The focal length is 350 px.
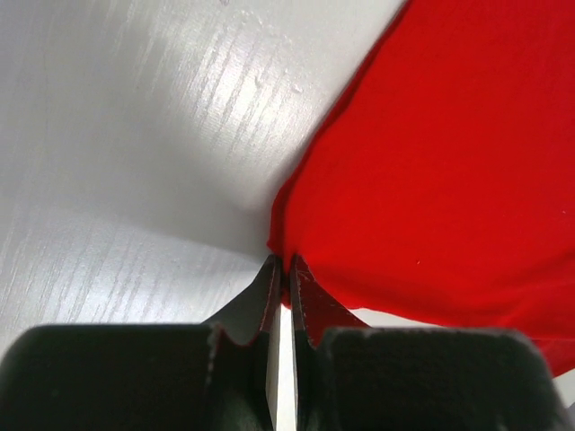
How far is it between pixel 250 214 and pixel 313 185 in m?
0.027

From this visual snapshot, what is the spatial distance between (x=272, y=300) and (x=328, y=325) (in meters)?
0.024

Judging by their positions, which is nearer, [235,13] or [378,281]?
[235,13]

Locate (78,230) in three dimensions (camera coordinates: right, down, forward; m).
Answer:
(-0.067, 0.003, 0.110)

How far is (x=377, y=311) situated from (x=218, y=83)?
0.151m

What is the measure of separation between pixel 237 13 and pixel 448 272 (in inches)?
7.19

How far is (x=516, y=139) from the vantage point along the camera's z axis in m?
0.176

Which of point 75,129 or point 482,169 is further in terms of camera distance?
point 482,169

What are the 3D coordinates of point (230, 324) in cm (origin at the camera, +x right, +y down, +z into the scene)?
(-1.3, 2.2, 7.6)

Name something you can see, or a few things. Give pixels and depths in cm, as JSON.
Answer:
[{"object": "red t-shirt", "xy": [449, 180], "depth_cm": 17.2}]

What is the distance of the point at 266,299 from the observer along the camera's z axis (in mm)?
95

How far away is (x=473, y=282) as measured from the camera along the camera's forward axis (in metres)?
0.228

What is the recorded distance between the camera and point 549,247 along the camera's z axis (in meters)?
0.244

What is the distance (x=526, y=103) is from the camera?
0.541 feet

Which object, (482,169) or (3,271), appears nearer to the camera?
(3,271)

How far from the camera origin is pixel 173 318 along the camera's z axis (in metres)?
0.144

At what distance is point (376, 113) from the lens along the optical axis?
0.135 meters

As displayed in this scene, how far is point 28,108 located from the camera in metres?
0.089
